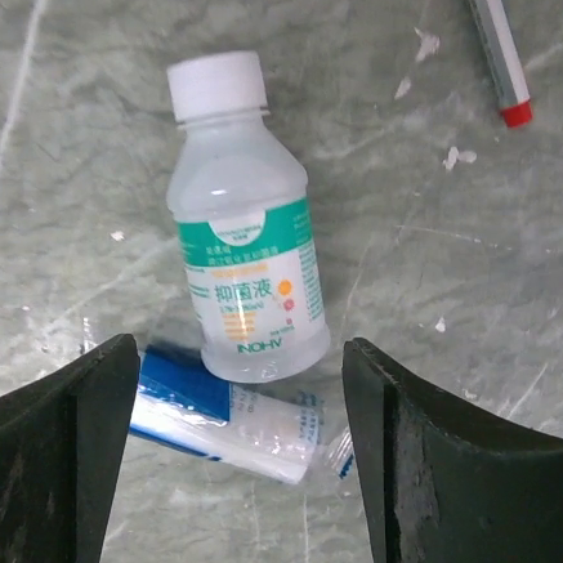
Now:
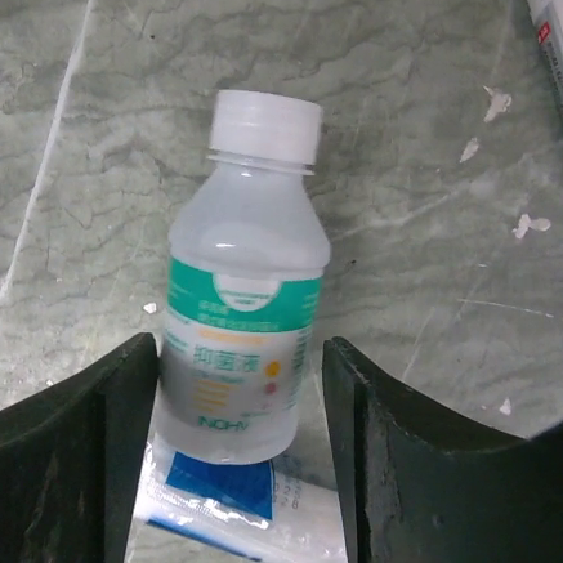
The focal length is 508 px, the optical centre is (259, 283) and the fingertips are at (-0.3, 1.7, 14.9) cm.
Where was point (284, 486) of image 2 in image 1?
[240, 394]
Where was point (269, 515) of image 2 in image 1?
[227, 418]
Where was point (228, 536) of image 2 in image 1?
[192, 437]
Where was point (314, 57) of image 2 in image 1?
[262, 0]
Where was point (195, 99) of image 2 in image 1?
[154, 40]
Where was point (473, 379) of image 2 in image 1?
[411, 299]
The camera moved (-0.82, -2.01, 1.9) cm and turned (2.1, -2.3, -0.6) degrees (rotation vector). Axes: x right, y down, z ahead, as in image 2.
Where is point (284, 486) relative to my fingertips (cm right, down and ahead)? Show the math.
Same point in image 1: (240, 394)
Lens distortion: small
Without the rotation = (240, 394) rotated by (-2.1, 2.3, 0.6) degrees = (259, 413)
Shift in y = 413 − 486 = -73 px
Pixels from centre = 413 − 283 = 130 px
Depth = (focal length × move down − pixels from centre × move ahead) / shift = (508 × (-2.01) − 130 × 1.9) / (-73) = (-1021.08 − 247) / (-73) = -1268.08 / (-73) = 17.4 cm
Right of the camera = (x − centre x) × depth / focal length = (284 − 259) × 17.4 / 508 = 0.9 cm
Down from the camera = (y − centre y) × depth / focal length = (486 − 283) × 17.4 / 508 = 7.0 cm
Offset = (right, down, depth) − fingertips = (0.9, 7.0, 17.4) − (-0.3, 1.7, 14.9) = (1.2, 5.3, 2.5) cm
Between the fingers? no
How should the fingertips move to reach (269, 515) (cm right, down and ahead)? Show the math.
Same point in image 1: (227, 418)
Lens distortion: small
Without the rotation = (227, 418) rotated by (-2.1, 2.3, 0.6) degrees = (246, 438)
Shift in y = 438 − 515 = -77 px
Pixels from centre = 438 − 283 = 155 px
Depth = (focal length × move down − pixels from centre × move ahead) / shift = (508 × (-2.01) − 155 × 1.9) / (-77) = (-1021.08 − 294.5) / (-77) = -1315.58 / (-77) = 17.1 cm
Right of the camera = (x − centre x) × depth / focal length = (269 − 259) × 17.1 / 508 = 0.3 cm
Down from the camera = (y − centre y) × depth / focal length = (515 − 283) × 17.1 / 508 = 7.8 cm
Offset = (right, down, depth) − fingertips = (0.3, 7.8, 17.1) − (-0.3, 1.7, 14.9) = (0.6, 6.1, 2.2) cm
Between the fingers? no
